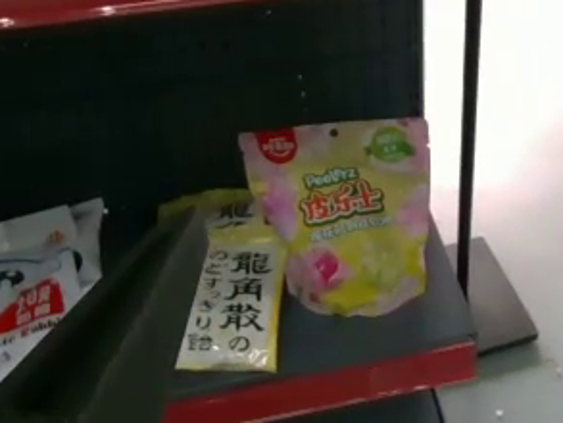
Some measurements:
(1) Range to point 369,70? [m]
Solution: 0.760 m
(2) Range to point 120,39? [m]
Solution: 0.732 m
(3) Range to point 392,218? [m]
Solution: 0.603 m
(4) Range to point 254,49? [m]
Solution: 0.743 m
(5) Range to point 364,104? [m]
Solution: 0.787 m
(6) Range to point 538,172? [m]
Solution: 1.512 m
